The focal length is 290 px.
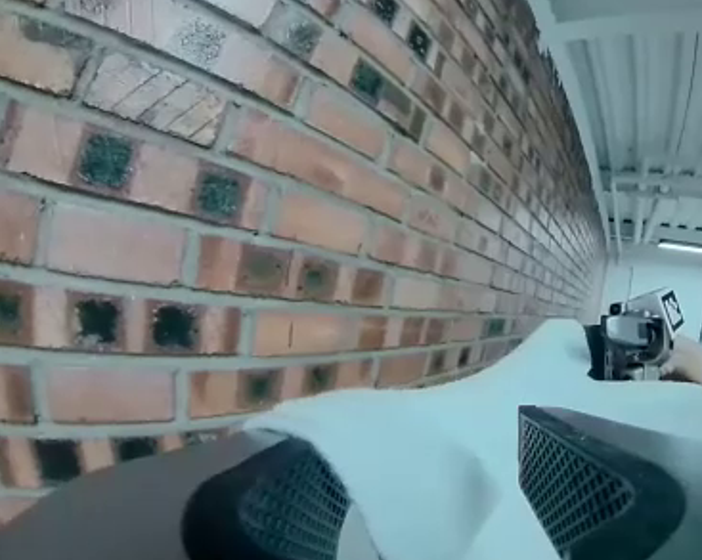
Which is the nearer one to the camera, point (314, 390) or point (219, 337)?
point (219, 337)

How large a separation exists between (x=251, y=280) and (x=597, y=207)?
2417 millimetres

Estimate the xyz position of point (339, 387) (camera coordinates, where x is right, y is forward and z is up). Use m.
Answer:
(-0.019, 0.373, -0.139)

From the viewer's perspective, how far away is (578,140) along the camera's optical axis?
3.270ft

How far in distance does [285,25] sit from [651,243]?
4061mm

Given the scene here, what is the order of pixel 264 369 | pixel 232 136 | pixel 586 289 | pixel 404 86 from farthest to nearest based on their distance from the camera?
pixel 586 289
pixel 404 86
pixel 264 369
pixel 232 136

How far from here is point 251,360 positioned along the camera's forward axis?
29.7 centimetres

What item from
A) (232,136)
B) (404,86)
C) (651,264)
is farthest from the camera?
(651,264)

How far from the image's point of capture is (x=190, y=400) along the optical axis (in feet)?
0.865

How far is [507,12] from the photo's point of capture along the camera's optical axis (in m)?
0.460

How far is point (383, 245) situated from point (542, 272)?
0.771 m

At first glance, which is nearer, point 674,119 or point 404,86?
point 404,86

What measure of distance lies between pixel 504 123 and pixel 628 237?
3539mm

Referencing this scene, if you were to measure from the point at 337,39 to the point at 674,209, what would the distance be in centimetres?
368.4

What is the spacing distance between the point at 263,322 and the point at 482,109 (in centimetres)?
52.3

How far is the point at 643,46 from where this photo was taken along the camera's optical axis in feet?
2.130

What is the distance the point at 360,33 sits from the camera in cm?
28.9

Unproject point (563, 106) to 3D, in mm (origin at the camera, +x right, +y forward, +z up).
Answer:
(767, 796, 683)

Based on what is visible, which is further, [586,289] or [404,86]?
[586,289]

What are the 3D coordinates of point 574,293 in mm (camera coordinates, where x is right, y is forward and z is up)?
(1298, 1366, -90)

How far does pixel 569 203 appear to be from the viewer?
98.7 centimetres

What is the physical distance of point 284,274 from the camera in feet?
0.999

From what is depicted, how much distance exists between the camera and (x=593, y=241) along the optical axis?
1685 mm
